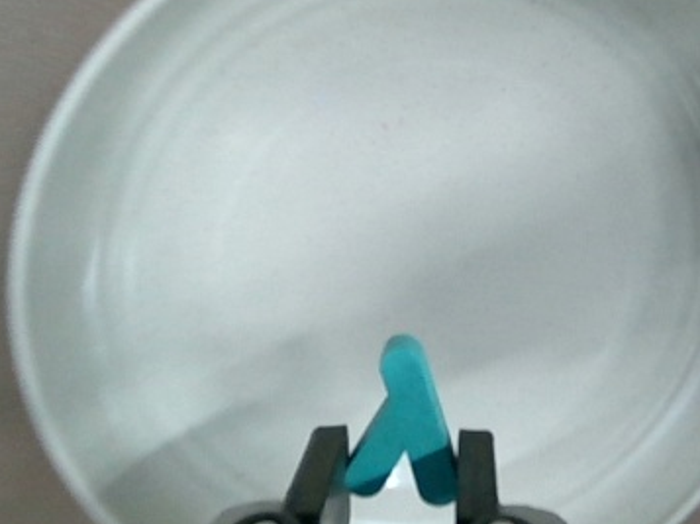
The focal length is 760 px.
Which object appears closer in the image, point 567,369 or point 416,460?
point 416,460

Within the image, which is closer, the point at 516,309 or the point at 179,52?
the point at 179,52

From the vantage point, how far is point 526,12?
7.20 inches

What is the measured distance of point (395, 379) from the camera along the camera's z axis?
0.531ft

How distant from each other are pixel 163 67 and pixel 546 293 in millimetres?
118

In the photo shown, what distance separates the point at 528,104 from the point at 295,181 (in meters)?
0.064

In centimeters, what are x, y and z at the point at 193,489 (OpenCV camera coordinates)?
(-4.1, 6.1, 21.6)

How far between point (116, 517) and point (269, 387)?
0.048 metres

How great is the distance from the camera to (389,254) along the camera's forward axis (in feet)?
0.678

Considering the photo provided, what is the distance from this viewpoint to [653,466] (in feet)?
0.735

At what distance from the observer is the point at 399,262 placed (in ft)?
0.681

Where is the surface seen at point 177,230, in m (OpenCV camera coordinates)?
(-0.043, -0.008, 0.199)

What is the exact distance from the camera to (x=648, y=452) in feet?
0.737

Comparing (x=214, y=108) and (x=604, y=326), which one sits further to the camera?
(x=604, y=326)

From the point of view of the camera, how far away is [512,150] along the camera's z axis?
0.199m

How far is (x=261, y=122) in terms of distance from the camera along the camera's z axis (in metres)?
0.192

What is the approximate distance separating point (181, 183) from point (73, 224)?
2.6cm
